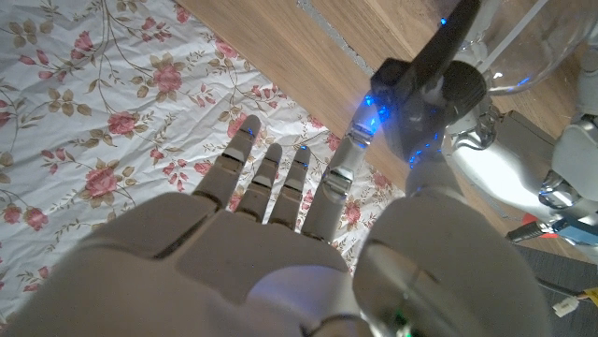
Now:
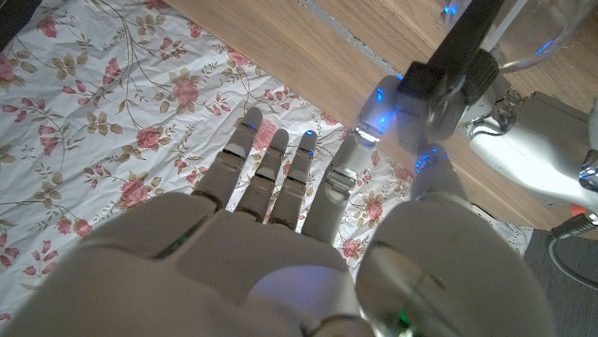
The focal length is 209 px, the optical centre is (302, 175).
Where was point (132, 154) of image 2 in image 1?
[101, 140]
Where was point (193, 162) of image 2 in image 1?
[172, 153]
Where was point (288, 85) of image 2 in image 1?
[277, 84]
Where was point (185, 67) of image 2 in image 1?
[168, 52]
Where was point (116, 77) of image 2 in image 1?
[87, 52]
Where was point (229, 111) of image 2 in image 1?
[213, 104]
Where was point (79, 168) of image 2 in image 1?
[36, 150]
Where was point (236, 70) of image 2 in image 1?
[224, 62]
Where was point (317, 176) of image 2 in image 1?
hidden
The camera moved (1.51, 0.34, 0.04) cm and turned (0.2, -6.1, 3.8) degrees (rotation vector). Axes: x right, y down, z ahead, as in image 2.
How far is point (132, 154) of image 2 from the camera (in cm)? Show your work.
In image 1: (101, 140)
Lens distortion: small
Corrected for the turn = (101, 140) rotated by (-0.2, 6.1, -3.8) degrees = (138, 155)
Disparity in x = 138 − 132 = 6 px, too small to triangulate
Depth ≈ 45.8 cm
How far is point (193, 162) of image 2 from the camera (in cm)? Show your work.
In image 1: (172, 153)
Lens distortion: small
Corrected for the turn = (172, 153) rotated by (-0.2, 6.1, -3.8) degrees = (200, 162)
Disparity in x = 200 − 193 = 7 px, too small to triangulate
Depth ≈ 49.0 cm
